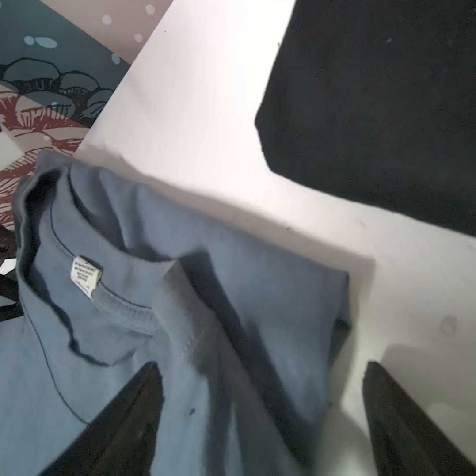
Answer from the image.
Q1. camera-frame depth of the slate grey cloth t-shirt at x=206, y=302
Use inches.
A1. Around 4.8 inches.

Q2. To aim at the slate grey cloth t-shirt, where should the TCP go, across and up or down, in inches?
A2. Move the gripper 0.9 inches to the left and 0.0 inches up.

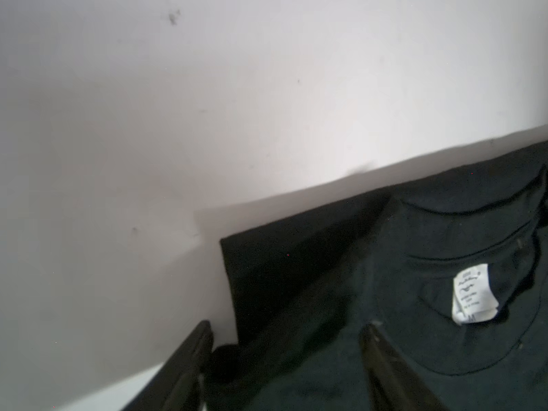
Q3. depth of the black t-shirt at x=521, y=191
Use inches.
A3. Around 5.6 inches.

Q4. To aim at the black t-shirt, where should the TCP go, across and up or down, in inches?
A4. Move the gripper 5.7 inches to the right and 1.1 inches up.

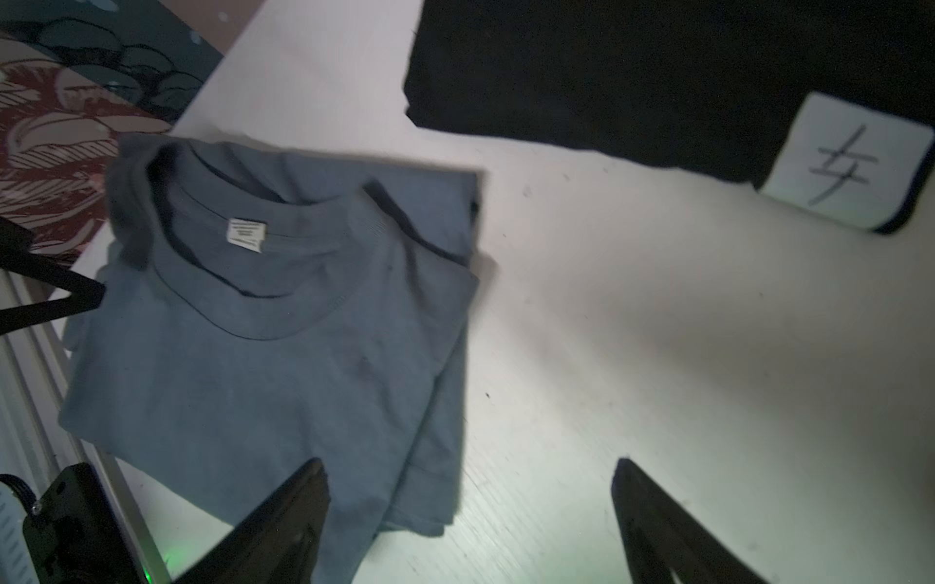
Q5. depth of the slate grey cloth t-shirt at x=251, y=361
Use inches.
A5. Around 8.2 inches.

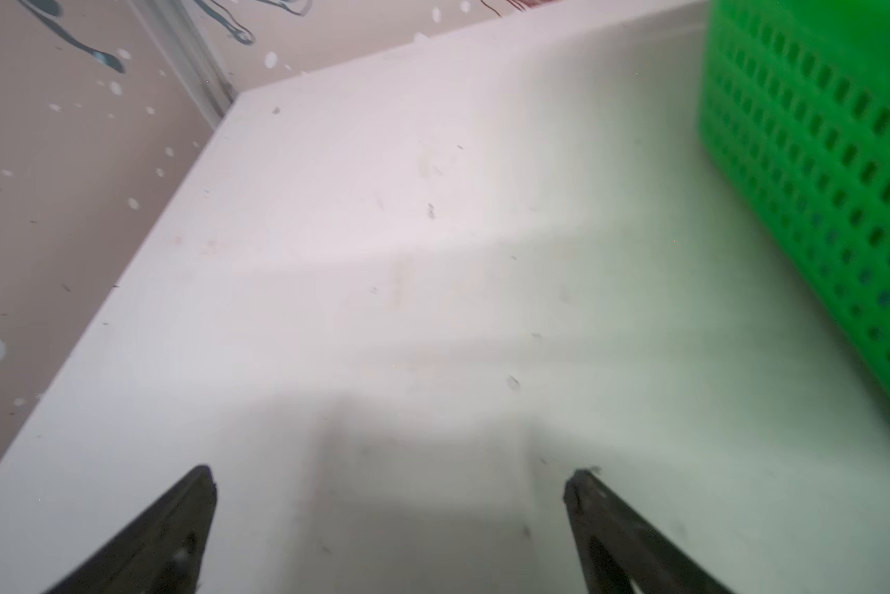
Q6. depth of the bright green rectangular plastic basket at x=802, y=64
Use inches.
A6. Around 4.5 inches.

